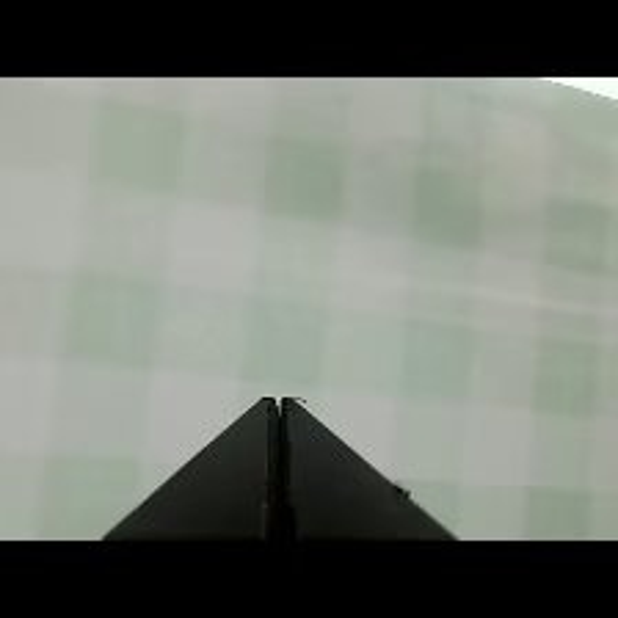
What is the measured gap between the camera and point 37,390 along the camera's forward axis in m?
0.277

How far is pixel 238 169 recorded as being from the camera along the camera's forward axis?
310mm

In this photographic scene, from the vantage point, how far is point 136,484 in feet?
0.932

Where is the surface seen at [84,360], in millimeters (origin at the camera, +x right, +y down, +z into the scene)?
(-87, 17, 283)

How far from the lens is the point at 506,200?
0.349 m

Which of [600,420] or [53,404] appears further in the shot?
[600,420]

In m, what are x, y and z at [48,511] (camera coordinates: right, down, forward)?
(-0.099, 0.079, 0.273)

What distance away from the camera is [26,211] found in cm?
28.3

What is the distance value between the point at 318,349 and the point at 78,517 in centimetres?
12.8

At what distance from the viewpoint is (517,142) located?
1.161 ft

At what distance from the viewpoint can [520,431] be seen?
1.108 ft

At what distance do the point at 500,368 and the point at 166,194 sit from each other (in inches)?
7.34

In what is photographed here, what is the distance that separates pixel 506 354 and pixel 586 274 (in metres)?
0.068

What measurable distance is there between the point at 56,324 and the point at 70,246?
34 millimetres

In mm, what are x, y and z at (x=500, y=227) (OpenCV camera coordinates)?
(111, -48, 346)

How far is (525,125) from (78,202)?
0.772 feet

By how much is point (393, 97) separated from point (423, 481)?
19.2 cm

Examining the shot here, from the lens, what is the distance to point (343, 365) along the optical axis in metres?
0.315

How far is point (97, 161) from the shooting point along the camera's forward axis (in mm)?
293
